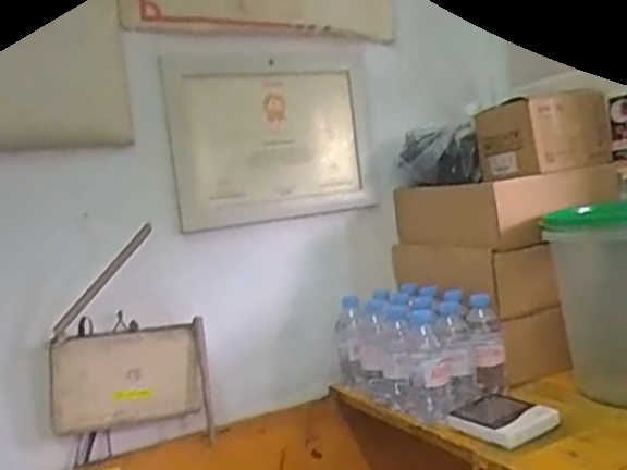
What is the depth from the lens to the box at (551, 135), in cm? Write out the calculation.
Edges: (477, 143), (609, 123)
Real size parallel to the image plane ≈ 21.1 cm
Size in the image = √((609 − 477)² + (143 − 123)²) = 134 px
Focal length ≈ 660 px
Distance from the camera = focal length × real size ÷ size in the image = 660 × 21.1 ÷ 134 = 103.9 cm
